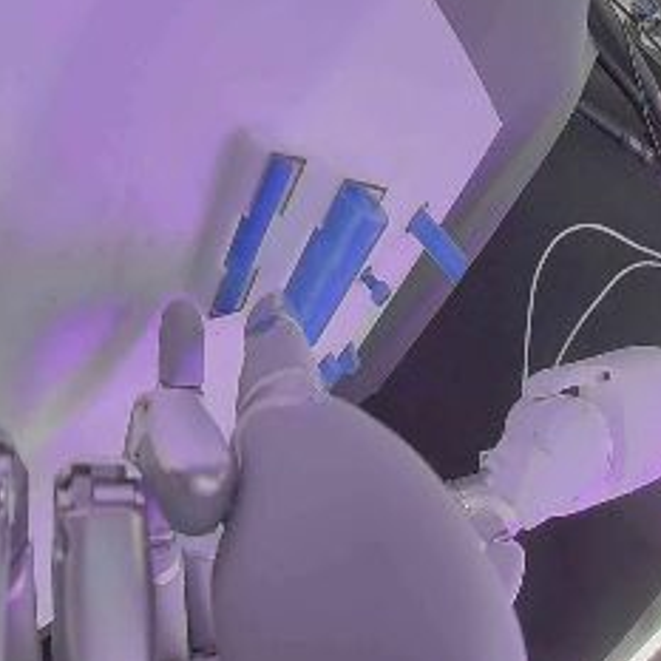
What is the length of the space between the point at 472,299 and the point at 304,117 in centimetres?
67.2

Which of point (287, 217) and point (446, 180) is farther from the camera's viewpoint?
point (446, 180)

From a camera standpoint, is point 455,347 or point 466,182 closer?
point 466,182

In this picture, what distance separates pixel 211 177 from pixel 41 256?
5.4 centimetres

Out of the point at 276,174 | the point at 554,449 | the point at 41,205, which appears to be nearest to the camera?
the point at 41,205

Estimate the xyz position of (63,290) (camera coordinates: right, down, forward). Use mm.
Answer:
(-72, -12, 89)

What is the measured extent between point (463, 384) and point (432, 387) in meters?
0.068

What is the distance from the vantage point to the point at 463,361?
0.782m

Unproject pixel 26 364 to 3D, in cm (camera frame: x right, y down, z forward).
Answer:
(-8.9, 0.4, 8.9)

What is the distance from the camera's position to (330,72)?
0.409ft

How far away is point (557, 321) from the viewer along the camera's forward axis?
0.676m

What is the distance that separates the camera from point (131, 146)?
8.4cm

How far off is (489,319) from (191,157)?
716mm

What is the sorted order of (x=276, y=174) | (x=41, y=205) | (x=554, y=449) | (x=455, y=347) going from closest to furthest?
(x=41, y=205) < (x=276, y=174) < (x=554, y=449) < (x=455, y=347)

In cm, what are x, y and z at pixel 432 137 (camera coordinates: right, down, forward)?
(6.2, -9.1, 21.9)

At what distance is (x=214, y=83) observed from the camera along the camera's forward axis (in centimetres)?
9.3

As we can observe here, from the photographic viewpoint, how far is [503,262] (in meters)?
0.695

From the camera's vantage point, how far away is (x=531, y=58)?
0.273 meters

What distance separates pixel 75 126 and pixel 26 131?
0.44 inches

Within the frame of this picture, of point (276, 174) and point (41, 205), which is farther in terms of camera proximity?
point (276, 174)

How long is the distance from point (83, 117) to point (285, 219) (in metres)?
0.075

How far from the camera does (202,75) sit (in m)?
0.089

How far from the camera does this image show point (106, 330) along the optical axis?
0.111 m
